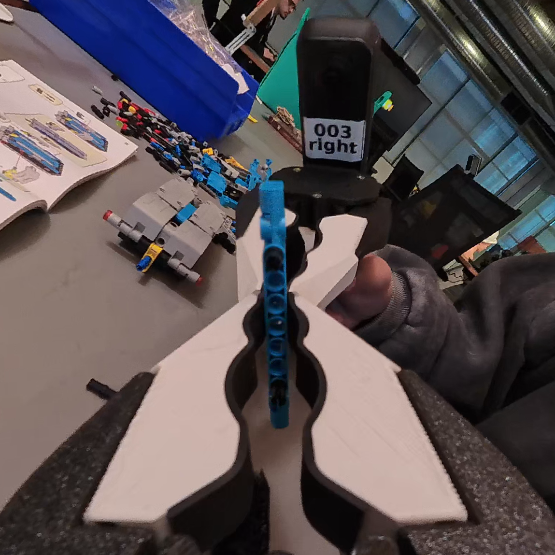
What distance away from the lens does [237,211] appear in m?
0.238

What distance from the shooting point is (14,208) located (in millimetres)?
224

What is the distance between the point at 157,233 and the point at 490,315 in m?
0.321

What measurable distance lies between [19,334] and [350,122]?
0.721 ft

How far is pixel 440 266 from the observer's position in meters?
1.392

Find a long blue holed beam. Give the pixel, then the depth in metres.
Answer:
(275, 319), 0.127 metres

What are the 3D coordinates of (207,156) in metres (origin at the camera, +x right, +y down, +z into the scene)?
(-0.090, -0.152, 0.536)

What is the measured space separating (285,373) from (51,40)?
56.9 centimetres

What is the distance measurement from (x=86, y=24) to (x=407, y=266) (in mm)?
520

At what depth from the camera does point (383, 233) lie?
22.0cm

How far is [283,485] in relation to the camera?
22.1 centimetres

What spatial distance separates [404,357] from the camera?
1.239 ft

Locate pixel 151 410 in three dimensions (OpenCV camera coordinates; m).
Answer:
(-0.027, 0.029, 0.081)

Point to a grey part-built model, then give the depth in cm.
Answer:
[170,234], 28.2 cm

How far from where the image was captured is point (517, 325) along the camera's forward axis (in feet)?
1.187

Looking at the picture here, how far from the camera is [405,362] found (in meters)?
0.381

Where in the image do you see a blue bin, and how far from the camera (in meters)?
(130,33), 0.558 meters
